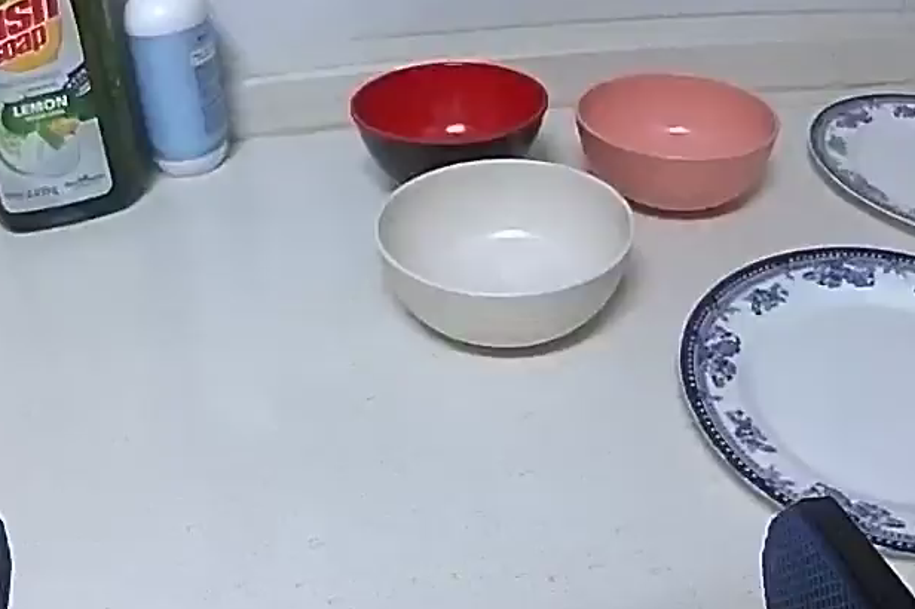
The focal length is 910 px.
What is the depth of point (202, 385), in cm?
42.5
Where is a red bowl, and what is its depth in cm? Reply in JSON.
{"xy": [458, 109], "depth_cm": 57.8}
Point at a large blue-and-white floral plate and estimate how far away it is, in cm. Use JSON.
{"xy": [887, 383], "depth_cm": 37.5}
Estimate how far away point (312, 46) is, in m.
0.638
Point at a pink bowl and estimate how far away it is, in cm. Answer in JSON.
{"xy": [664, 115], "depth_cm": 56.6}
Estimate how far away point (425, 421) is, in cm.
39.2
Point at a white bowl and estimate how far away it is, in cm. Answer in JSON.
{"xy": [490, 248], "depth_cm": 47.9}
